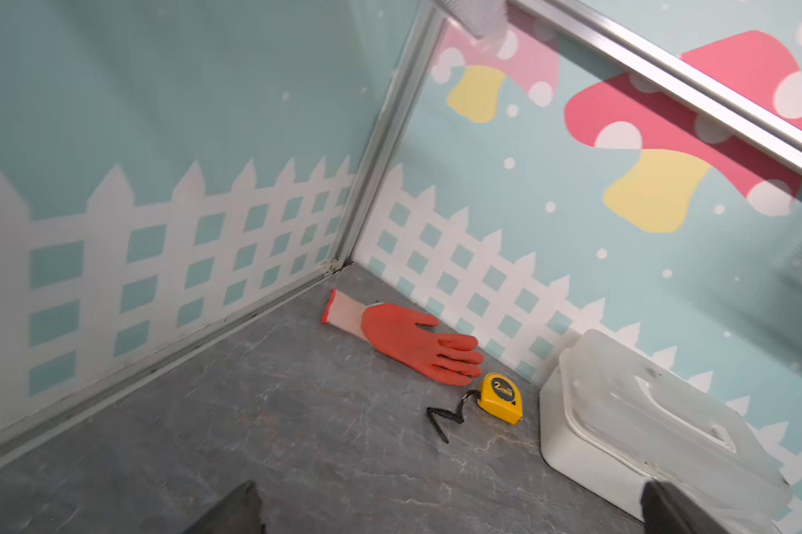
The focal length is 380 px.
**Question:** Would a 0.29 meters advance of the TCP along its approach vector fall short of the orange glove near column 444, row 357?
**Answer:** yes

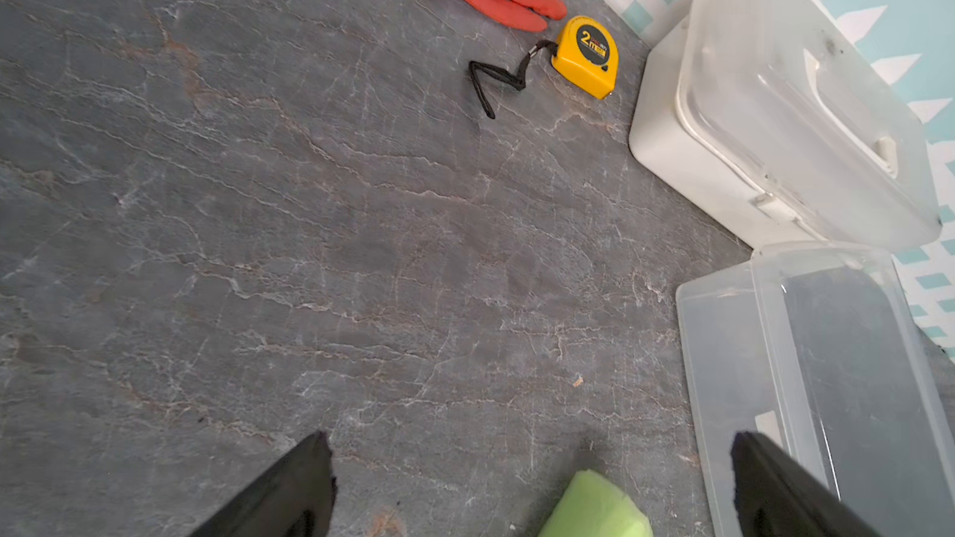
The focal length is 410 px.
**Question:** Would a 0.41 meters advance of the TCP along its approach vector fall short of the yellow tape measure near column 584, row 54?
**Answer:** no

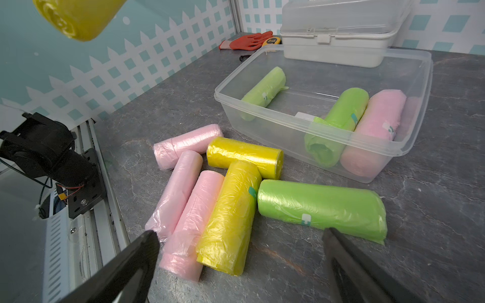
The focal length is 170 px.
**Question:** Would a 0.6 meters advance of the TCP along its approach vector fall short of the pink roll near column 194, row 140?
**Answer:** no

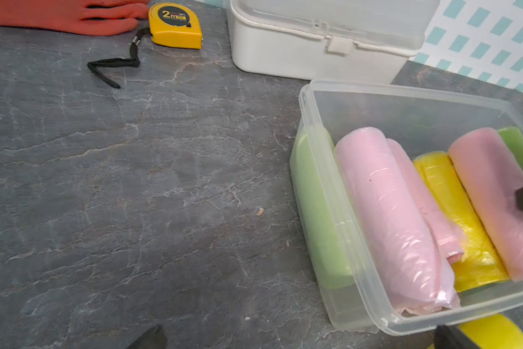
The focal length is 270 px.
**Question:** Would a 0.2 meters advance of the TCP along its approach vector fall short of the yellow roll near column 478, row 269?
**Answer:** no

